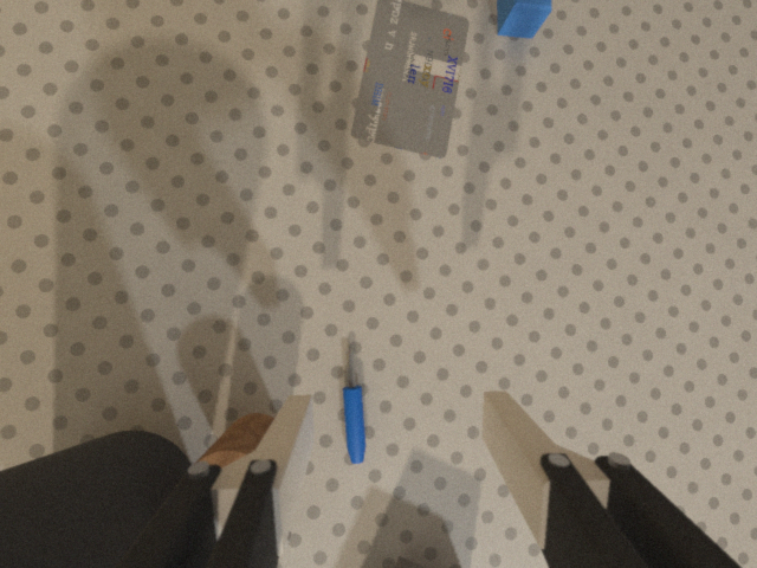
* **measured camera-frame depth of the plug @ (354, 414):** 16.4cm
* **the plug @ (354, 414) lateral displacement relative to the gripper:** 1.9cm to the left
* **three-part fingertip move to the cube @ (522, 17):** 7.2cm to the right / 18.2cm up / 9.1cm forward
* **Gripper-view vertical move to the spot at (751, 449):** down
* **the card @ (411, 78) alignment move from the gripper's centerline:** 1.2cm to the right / 15.1cm up
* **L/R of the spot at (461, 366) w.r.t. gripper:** right
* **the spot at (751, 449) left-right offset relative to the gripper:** 20.9cm to the right
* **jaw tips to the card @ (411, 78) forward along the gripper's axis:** 9.1cm
